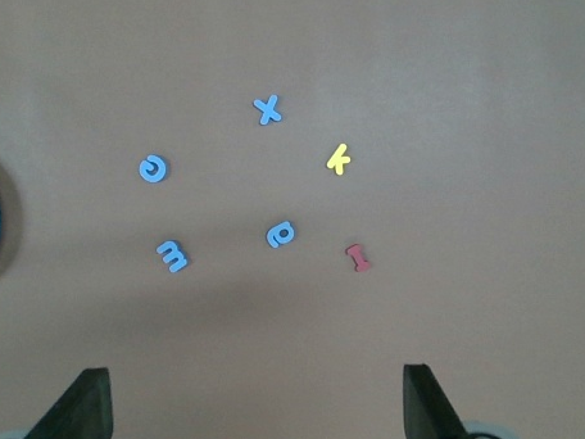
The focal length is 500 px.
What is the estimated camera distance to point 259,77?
0.582 m

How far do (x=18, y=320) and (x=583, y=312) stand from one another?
2.277ft

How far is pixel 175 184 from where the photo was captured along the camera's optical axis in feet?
1.971

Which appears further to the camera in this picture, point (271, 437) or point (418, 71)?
point (271, 437)

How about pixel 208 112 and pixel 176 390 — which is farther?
pixel 176 390

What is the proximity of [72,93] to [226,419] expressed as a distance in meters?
0.444

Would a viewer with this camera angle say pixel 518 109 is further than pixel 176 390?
No

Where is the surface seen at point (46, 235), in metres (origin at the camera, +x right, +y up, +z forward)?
(-0.305, -0.020, 0.615)

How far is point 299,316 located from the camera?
612mm

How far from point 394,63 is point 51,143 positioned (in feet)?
1.395

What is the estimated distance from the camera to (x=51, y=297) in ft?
2.044

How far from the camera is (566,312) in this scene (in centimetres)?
59.9

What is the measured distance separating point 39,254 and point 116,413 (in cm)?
22.2

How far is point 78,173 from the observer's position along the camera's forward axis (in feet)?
1.982

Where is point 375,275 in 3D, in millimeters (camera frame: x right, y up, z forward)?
(99, -67, 603)

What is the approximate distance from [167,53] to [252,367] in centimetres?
39.6

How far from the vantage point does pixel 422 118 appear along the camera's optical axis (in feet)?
1.902

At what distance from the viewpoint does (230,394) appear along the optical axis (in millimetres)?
627

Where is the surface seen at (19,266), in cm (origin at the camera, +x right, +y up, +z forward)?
(-34.1, -5.8, 62.0)

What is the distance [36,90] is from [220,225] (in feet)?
0.915

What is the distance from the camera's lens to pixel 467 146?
0.581 meters
